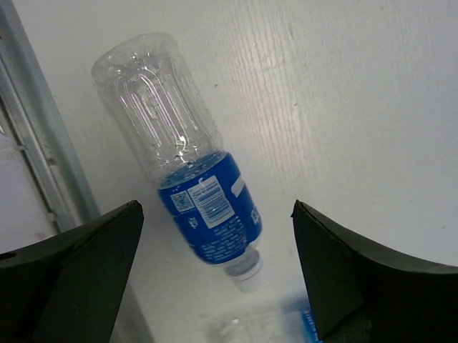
**Question:** Which side of the white cap at (248, 281), left or right as the camera sees it, would you poke so that it slides closer to the blue-labelled bottle at (148, 92)?
**Answer:** Right

**Question:** From the camera's view, which way should the gripper move to get away from the blue-labelled bottle at (148, 92): left or right?
**Answer:** Right

